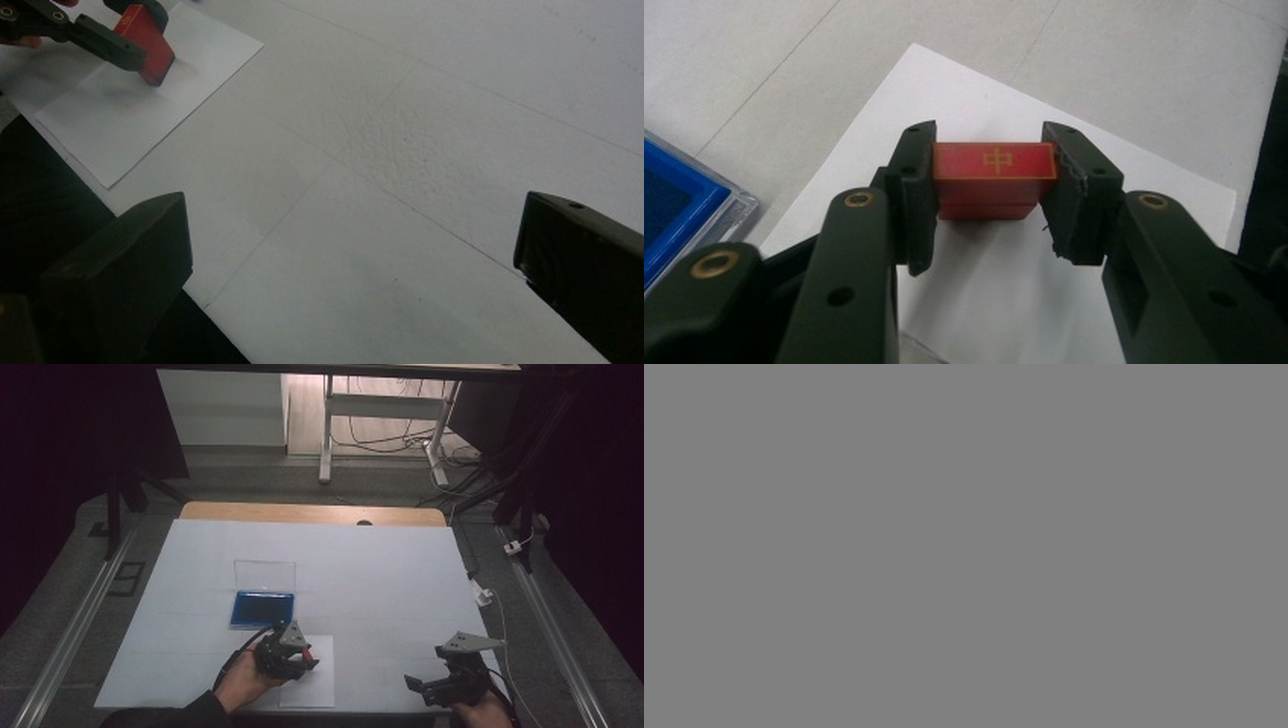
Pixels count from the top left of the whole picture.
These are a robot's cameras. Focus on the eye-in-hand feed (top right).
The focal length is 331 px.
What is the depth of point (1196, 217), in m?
0.128
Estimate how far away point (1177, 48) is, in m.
0.157
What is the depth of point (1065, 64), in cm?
15.0
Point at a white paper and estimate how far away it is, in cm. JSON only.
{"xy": [1167, 185], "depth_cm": 13.2}
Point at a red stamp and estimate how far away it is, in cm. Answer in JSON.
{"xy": [994, 181], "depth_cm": 9.3}
